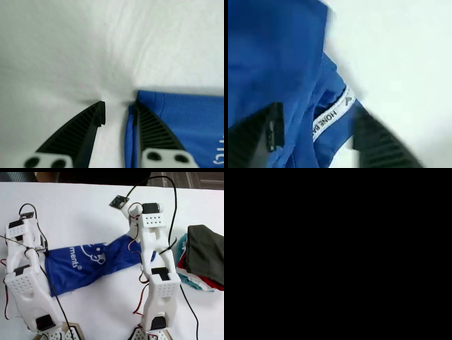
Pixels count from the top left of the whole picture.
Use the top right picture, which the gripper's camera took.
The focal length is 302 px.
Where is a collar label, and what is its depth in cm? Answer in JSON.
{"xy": [334, 110], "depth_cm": 19.0}
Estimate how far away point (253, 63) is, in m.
0.17
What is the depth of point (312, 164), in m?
0.20
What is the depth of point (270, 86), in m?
0.17
